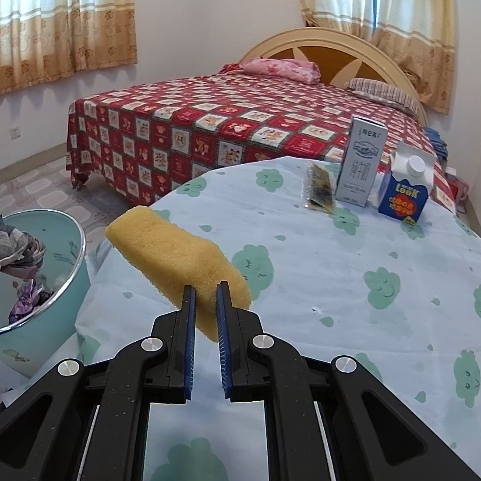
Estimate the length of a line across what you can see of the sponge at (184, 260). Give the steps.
Real size: about 3.6 cm
Edges: (157, 289), (206, 238)
Apparent size = sqrt((206 - 157)^2 + (289 - 238)^2) = 71 px
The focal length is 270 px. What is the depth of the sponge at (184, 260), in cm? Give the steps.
Depth = focal length * real size / apparent size = 270 * 3.6 / 71 = 13.7 cm
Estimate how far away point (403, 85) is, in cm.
159.1
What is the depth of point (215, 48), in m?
2.632
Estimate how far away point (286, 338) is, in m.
0.203
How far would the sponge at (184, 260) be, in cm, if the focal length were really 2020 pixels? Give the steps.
Depth = focal length * real size / apparent size = 2020 * 3.6 / 71 = 102.4 cm
